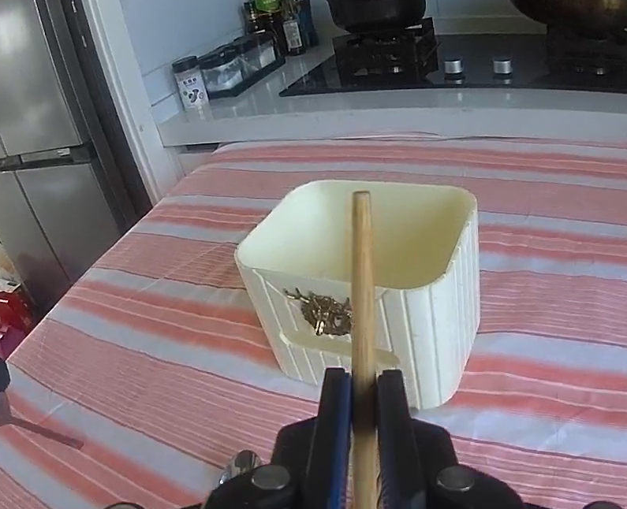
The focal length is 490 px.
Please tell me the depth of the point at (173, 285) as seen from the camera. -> 56.1 centimetres.
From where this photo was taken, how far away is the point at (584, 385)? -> 32.5 centimetres.
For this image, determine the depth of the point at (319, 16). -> 123.8 centimetres.
